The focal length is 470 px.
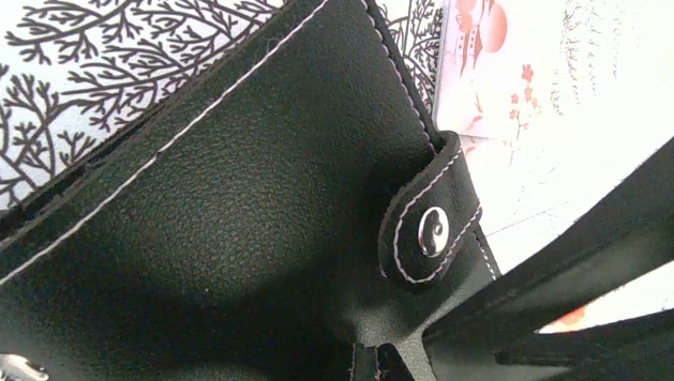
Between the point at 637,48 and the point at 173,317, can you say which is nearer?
the point at 173,317

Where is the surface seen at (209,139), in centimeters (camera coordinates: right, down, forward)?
(-1.9, -0.7, 6.9)

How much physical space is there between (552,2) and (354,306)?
0.114 metres

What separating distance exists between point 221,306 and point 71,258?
0.076 ft

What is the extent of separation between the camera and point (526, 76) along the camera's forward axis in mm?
139

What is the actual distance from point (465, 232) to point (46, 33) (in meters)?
0.084

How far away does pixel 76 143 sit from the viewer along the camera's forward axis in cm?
7.1

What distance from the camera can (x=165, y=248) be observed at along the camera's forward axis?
0.222 feet

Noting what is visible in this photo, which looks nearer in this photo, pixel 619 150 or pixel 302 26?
pixel 302 26

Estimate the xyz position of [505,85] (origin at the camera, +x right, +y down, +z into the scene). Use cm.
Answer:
(4.9, -3.0, 13.2)

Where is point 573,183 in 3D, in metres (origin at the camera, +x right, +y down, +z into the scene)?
(0.091, -0.003, 0.174)

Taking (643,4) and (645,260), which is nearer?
(645,260)

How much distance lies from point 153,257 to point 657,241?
0.079 metres

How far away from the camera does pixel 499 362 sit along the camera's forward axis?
0.092 m

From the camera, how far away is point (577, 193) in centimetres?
17.7

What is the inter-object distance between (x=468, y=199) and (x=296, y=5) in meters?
0.054

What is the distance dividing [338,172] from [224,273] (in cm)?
2.6

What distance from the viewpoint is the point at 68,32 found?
0.224 feet

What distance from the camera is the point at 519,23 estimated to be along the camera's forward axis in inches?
5.16

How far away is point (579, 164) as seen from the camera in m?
0.174

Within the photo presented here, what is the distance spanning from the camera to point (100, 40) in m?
0.071
